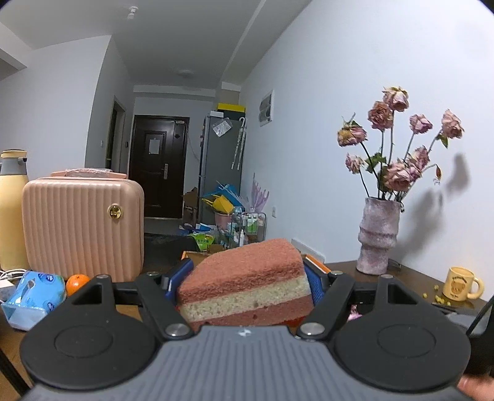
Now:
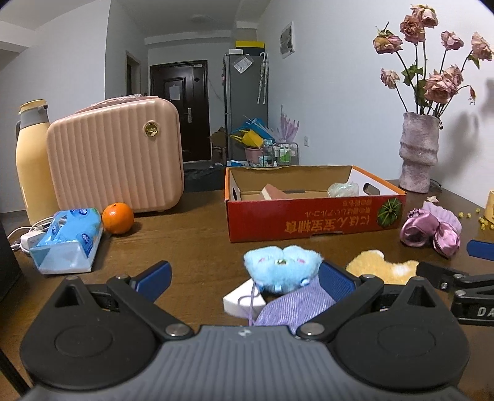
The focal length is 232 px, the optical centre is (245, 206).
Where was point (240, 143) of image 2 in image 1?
[210, 207]
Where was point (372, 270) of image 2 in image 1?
hidden
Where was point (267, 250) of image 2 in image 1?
hidden
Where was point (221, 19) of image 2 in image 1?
[208, 77]
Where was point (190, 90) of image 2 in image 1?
[169, 145]
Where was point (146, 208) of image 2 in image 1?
hidden
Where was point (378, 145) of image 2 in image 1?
[342, 222]
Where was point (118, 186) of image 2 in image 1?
[83, 257]
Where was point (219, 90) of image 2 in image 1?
[196, 150]
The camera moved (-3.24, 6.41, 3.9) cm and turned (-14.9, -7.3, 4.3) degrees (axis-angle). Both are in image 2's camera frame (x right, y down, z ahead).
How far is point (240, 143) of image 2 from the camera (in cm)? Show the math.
Same point in image 1: (210, 207)
Lens distortion: small
With the camera's turn undone = (210, 207) rotated by (14.9, 7.3, -4.3) degrees = (237, 147)
Disparity in y = 147 − 143 = 4 px, too small to triangulate
Depth ≈ 286.9 cm
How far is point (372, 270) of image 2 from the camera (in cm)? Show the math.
Same point in image 1: hidden, so can't triangulate
Depth ≈ 20.4 cm
